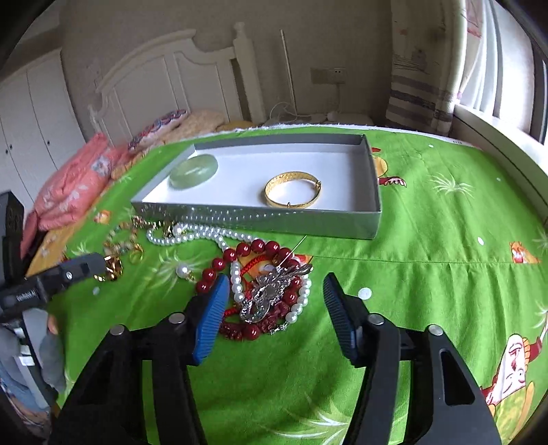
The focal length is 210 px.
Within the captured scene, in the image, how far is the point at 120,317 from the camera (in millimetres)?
146

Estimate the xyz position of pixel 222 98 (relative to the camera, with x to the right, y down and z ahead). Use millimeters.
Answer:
(-282, -681, 951)

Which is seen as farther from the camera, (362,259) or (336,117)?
(336,117)

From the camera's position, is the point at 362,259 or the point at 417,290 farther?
the point at 362,259

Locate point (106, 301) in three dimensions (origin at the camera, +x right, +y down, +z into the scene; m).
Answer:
(-0.180, 0.080, 0.160)

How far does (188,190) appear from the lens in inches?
10.82

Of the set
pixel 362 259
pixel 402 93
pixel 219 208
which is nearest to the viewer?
pixel 362 259

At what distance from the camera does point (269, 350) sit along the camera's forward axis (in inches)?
4.70

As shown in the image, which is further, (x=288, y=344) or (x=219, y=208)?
(x=219, y=208)

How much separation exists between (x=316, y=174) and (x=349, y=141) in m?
0.081

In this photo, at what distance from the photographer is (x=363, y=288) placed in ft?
0.453

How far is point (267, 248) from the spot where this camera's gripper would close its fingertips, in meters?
0.046

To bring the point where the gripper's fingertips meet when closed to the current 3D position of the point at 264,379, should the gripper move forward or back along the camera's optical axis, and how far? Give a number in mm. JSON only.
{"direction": "back", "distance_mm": 24}

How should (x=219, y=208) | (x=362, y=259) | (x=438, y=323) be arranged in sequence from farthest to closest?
(x=219, y=208) > (x=362, y=259) > (x=438, y=323)

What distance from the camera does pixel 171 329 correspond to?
66mm

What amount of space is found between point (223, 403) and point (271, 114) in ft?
3.670

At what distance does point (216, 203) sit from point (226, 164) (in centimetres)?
9.7

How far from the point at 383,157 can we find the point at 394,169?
0.035 metres

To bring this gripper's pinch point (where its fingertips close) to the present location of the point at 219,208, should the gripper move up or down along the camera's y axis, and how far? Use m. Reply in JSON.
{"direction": "up", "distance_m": 0.053}

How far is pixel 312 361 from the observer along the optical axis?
10.9 centimetres

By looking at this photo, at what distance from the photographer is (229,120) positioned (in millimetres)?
1039

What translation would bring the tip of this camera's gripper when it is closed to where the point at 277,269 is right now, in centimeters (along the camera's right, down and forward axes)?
(0.0, -0.5, 2.4)

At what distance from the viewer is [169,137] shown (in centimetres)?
81.3

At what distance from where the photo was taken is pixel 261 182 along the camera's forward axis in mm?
256

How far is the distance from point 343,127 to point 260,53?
2.600 ft

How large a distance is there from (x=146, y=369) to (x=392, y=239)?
8.96 inches

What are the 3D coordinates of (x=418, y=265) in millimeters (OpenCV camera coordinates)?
(113, 31, 139)
